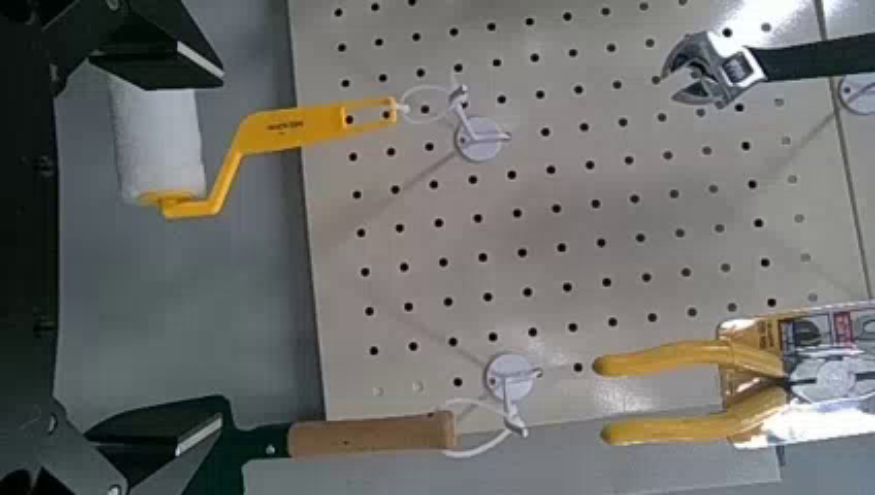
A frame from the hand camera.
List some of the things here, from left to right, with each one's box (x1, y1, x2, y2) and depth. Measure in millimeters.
yellow paint roller: [109, 78, 398, 219], 240 mm
white pegboard: [291, 0, 867, 425], 325 mm
white hook: [487, 355, 543, 437], 317 mm
yellow handle pliers: [592, 340, 788, 446], 233 mm

